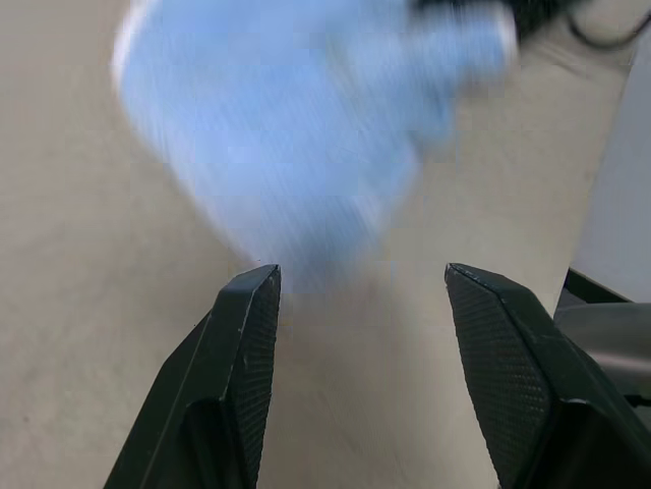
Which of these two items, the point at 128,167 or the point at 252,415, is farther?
the point at 128,167

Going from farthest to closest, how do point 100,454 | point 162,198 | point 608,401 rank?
point 162,198
point 100,454
point 608,401

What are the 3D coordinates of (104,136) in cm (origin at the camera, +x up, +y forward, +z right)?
(5.1, 18.5, -10.3)

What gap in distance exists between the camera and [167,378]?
0.211 feet

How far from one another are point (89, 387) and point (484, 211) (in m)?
0.19

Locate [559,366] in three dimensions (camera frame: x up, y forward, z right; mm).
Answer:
(-19, 62, 37)

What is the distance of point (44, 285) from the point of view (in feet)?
0.50

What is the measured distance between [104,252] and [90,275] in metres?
0.01

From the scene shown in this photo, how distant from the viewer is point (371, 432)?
0.13 meters

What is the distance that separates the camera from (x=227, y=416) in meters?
0.06

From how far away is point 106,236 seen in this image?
0.537ft

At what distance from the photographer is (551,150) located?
0.24 metres

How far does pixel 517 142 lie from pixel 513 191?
0.04 m

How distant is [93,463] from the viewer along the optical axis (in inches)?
4.86

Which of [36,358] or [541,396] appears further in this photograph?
[36,358]

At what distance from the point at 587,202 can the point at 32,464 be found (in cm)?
27.0

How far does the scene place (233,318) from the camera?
0.07 m
